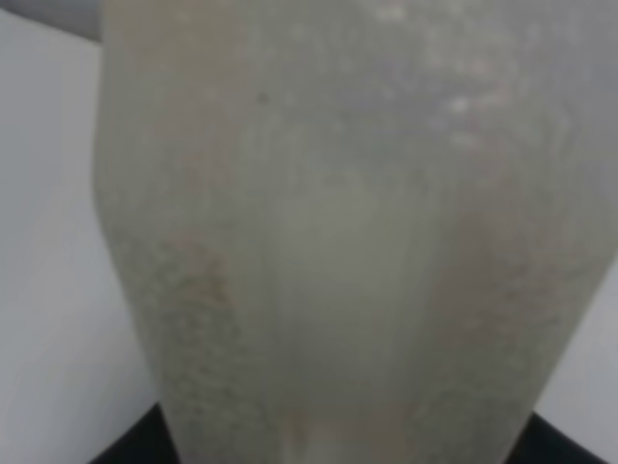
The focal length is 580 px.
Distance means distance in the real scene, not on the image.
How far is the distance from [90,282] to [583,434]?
0.504 ft

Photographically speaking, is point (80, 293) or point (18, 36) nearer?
point (80, 293)

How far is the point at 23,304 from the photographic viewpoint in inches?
7.25

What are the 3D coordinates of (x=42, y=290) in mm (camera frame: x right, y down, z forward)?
(-85, 18, 189)

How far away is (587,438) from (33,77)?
28.9cm

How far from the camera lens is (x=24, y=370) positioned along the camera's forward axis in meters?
0.166

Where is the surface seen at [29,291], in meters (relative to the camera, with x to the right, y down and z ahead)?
(-0.089, 0.018, 0.189)

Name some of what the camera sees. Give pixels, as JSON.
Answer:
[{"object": "translucent bottle wall", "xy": [357, 251]}]

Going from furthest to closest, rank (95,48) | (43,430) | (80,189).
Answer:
1. (95,48)
2. (80,189)
3. (43,430)

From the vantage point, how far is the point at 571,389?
0.164 metres

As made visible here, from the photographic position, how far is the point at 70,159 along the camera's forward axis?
246mm

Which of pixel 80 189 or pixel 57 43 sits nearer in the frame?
pixel 80 189

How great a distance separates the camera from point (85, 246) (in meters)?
0.206

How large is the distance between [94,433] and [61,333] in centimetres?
3.7

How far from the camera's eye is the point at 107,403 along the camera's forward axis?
0.524ft

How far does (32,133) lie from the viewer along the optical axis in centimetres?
25.9

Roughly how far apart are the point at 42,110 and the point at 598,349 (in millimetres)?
250

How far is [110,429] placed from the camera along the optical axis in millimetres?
154
